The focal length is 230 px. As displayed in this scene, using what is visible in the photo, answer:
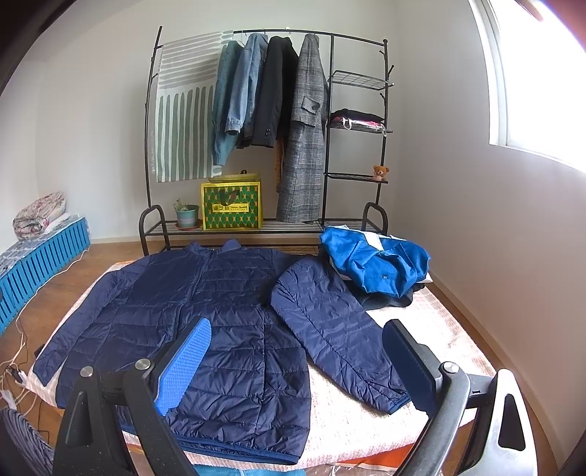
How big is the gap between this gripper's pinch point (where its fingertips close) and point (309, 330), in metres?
0.334

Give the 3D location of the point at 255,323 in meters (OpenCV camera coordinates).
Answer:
(-0.080, 0.141, 0.444)

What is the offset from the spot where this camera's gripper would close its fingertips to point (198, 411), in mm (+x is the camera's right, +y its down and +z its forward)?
(-147, 204, 131)

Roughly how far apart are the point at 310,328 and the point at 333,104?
1526 millimetres

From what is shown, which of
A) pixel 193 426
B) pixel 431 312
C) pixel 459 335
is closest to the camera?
pixel 193 426

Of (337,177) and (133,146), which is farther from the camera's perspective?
(133,146)

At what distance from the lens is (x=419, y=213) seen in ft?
4.519

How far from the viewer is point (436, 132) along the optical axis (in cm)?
106.4

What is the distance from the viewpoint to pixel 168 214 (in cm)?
156.8

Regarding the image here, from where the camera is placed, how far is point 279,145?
1.026m

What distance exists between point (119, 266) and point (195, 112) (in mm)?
864

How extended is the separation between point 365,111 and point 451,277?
1275 mm

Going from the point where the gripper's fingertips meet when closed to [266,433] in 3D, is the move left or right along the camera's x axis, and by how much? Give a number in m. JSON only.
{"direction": "left", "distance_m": 0.041}

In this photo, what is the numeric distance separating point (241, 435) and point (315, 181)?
1.071 meters

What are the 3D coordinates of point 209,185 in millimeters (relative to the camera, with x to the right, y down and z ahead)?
(-449, -364, 1104)

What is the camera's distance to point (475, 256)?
0.879 meters

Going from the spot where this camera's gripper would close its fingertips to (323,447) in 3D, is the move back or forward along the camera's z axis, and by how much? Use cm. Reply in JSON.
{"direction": "forward", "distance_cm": 10.8}

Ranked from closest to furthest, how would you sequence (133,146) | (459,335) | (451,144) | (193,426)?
(193,426) → (459,335) → (451,144) → (133,146)

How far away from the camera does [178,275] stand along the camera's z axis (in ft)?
2.042

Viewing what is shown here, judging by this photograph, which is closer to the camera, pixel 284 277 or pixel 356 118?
pixel 284 277

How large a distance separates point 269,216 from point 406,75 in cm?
155.8

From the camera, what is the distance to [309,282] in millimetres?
555

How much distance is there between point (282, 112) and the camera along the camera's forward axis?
0.873 metres

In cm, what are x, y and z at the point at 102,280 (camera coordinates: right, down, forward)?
(-62.6, 8.7, 53.8)

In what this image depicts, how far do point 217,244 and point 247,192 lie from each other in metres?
0.493

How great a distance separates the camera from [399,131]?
145.3cm

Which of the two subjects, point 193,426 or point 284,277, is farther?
point 284,277
